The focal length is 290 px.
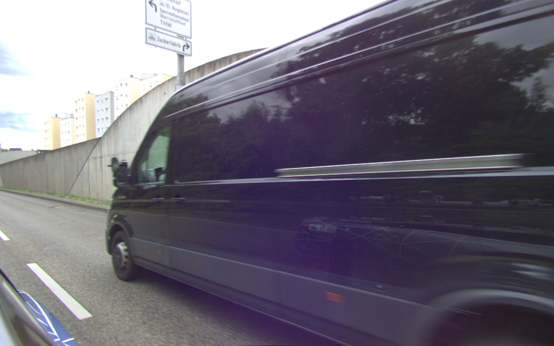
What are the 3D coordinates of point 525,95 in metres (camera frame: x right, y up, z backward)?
(1.12, 0.33, -1.28)

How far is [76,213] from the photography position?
12.2 metres

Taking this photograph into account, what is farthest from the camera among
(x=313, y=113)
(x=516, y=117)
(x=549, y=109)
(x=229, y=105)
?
(x=229, y=105)

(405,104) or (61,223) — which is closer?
(405,104)

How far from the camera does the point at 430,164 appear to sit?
1537 millimetres

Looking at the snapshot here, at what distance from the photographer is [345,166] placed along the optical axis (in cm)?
185

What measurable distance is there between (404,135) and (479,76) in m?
0.44

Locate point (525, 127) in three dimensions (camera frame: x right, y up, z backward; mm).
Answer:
(1143, 196, -1301)

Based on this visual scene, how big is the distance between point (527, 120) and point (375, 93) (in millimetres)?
712

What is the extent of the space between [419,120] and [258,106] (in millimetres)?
1286

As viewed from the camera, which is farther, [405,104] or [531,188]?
[405,104]

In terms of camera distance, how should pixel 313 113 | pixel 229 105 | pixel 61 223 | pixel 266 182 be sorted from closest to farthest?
pixel 313 113 → pixel 266 182 → pixel 229 105 → pixel 61 223

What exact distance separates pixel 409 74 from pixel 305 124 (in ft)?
2.45

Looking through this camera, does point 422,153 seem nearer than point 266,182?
Yes

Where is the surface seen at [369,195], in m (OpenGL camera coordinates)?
(0.58, -0.13, -1.73)

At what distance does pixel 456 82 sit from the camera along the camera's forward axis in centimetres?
151

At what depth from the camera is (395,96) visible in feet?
5.65

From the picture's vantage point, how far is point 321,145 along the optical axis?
207cm

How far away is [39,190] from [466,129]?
31.7 metres

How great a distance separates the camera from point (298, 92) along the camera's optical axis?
7.09ft

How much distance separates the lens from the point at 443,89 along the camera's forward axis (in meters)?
1.58

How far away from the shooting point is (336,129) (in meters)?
1.90

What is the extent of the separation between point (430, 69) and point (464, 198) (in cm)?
70
